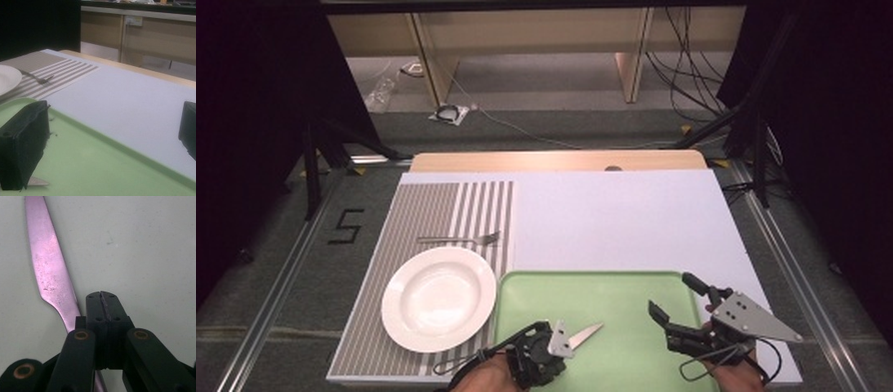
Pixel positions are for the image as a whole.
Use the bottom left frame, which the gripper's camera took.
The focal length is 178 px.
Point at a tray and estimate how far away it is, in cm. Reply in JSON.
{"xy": [166, 257], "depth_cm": 12.2}
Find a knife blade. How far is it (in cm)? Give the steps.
Location: (48, 269)
Edge pixels: (33, 268), (63, 259)
Size in the image = √((63 - 33)² + (268 - 259)²) = 31 px
True size ≈ 2.1 cm
Distance = focal length × true size / size in the image = 178 × 2.1 / 31 = 12.1 cm
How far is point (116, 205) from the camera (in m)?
0.129
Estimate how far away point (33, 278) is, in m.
0.117
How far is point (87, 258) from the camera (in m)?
0.121
